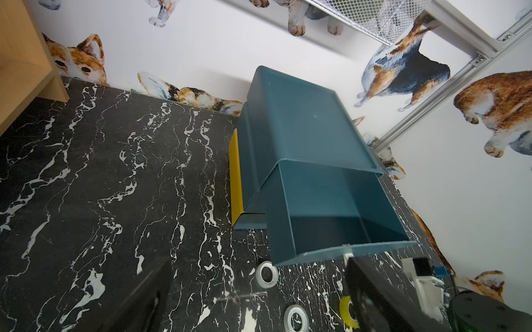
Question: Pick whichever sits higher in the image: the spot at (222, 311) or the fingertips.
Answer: the fingertips

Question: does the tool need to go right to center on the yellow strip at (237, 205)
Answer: nope

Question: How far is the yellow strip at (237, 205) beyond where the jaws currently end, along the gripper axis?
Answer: about 0.222 meters

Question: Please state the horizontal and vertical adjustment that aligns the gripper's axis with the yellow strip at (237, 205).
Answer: left: 0.044 meters; down: 0.143 meters

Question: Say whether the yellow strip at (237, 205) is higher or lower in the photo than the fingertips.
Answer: higher

